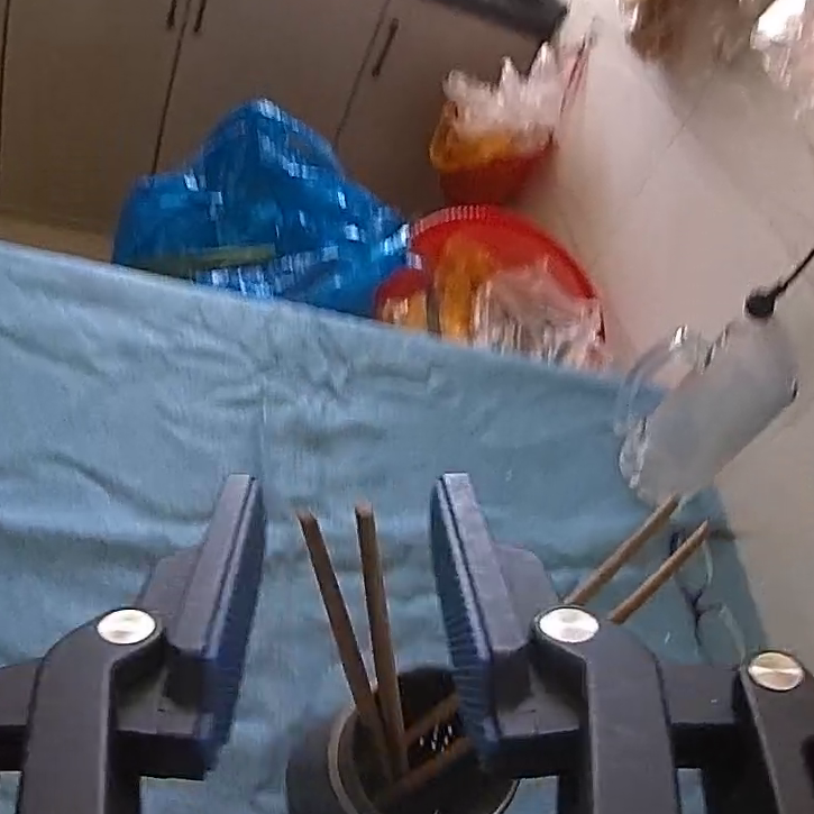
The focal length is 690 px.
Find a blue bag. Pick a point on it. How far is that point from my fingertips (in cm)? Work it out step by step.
Where the fingertips would meet: at (348, 495), depth ≈ 13.1 cm
Blue bag: at (264, 213), depth ≈ 83.7 cm
Forward = object depth − fingertip depth = 83.7 − 13.1 = 70.6 cm
Right of the fingertips ≈ -10.5 cm
Down from the fingertips ≈ -16.0 cm
Total distance = √(forward² + right² + down²) = √(70.6² + (-10.5)² + (-16.0)²) = 73.1 cm
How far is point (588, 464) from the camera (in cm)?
53.7
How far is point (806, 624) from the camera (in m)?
0.53
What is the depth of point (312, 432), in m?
0.47
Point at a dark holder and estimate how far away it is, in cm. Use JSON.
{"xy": [332, 766], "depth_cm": 23.9}
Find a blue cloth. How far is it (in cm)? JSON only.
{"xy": [33, 421], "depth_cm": 39.5}
